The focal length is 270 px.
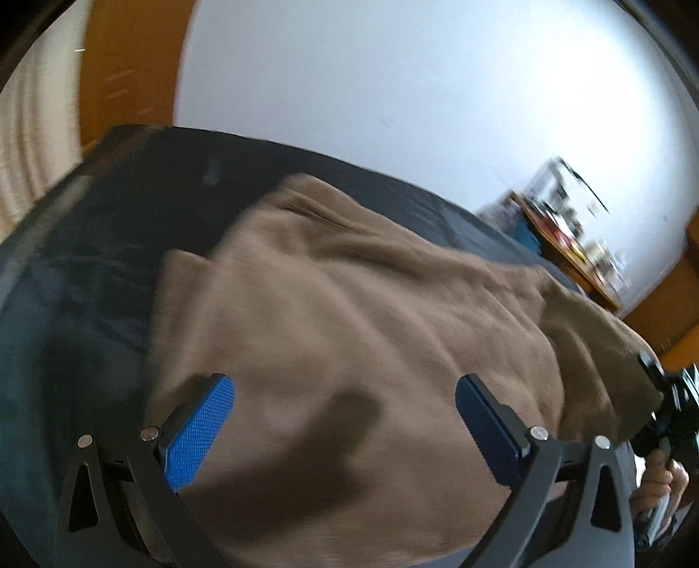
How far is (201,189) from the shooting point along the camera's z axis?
231mm

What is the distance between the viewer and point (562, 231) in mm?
1239

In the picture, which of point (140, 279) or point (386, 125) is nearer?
point (140, 279)

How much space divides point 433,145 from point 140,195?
1515 millimetres

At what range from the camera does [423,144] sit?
1303 mm

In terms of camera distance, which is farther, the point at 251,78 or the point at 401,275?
the point at 251,78

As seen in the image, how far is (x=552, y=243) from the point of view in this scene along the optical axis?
47.07 inches

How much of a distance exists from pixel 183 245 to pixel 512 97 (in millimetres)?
1697

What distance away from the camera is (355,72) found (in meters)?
1.007

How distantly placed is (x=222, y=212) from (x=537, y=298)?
0.366 m

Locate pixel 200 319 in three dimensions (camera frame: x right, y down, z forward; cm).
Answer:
(-7.7, 1.5, 12.4)

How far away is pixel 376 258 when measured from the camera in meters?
0.198

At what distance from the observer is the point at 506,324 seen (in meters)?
0.209

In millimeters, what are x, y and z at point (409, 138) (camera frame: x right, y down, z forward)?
(359, -866, 1285)

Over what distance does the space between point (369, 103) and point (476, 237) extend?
3.920 feet

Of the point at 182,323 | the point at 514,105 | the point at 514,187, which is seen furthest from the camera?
the point at 514,187

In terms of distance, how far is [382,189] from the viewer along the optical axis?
0.356 m

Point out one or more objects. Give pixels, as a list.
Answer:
- bed [88,271]
